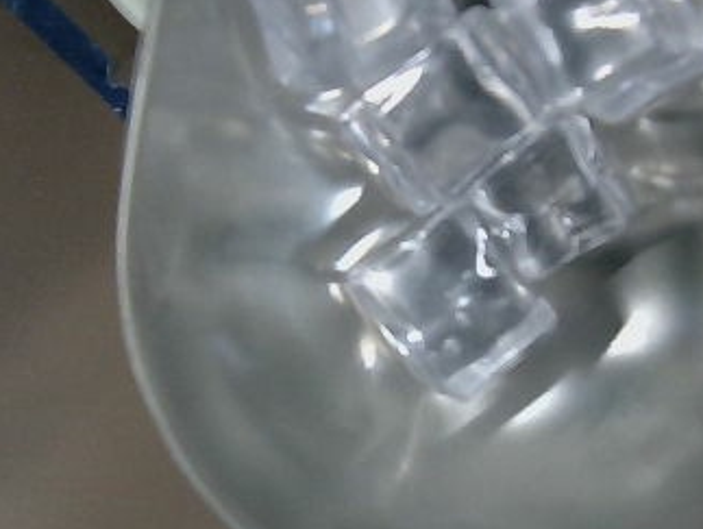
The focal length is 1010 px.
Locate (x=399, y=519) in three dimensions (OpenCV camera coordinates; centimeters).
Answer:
(0.6, 3.4, 13.4)

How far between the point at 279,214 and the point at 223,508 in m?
0.045

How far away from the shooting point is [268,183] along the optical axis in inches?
6.05

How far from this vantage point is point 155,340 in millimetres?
140

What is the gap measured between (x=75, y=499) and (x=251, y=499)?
226 millimetres

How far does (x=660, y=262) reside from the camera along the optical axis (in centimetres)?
14.5

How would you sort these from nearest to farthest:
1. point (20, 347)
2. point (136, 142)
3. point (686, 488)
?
point (686, 488) < point (136, 142) < point (20, 347)

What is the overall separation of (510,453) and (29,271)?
0.677ft

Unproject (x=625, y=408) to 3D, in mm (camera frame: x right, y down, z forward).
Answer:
(39, 20, 139)

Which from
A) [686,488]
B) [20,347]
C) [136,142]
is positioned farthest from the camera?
[20,347]

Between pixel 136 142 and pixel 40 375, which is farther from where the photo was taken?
pixel 40 375

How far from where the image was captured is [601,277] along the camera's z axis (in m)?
0.147

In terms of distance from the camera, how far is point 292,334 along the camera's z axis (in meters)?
0.146

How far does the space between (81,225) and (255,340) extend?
0.565 ft

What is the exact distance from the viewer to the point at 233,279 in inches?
5.79

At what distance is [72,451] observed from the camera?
0.332 metres

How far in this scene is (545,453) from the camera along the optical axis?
138 millimetres

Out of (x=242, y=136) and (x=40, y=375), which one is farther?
(x=40, y=375)

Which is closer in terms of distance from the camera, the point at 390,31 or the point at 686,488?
the point at 686,488

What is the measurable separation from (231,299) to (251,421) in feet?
0.060

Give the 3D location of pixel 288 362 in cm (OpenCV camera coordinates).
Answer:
(-0.9, 1.4, 14.4)

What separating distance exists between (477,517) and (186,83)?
78mm

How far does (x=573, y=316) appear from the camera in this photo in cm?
14.5
